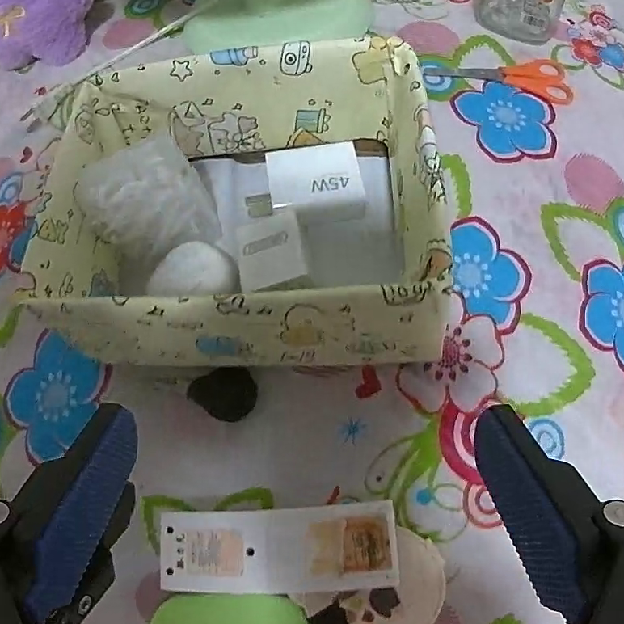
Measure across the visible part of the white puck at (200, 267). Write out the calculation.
Physical size ≈ 4.8 cm
Opposite edges: (152, 272), (232, 264)
Apparent size = √((232 − 152)² + (272 − 264)²) = 80 px
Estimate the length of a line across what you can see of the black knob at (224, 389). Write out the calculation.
Physical size ≈ 3.5 cm
Opposite edges: (205, 374), (252, 411)
Apparent size = √((252 − 205)² + (411 − 374)²) = 60 px
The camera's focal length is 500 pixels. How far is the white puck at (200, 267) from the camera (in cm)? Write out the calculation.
Depth = focal length × physical size / apparent size = 500 × 4.8 / 80 = 30.0 cm
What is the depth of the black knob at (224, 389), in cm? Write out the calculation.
Depth = focal length × physical size / apparent size = 500 × 3.5 / 60 = 29.2 cm
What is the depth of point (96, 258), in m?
0.266
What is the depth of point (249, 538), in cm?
21.9
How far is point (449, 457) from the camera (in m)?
0.251
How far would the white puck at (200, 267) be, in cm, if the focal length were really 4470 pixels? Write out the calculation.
Depth = focal length × physical size / apparent size = 4470 × 4.8 / 80 = 268.2 cm
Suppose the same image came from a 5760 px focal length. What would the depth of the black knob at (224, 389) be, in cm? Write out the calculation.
Depth = focal length × physical size / apparent size = 5760 × 3.5 / 60 = 336.0 cm
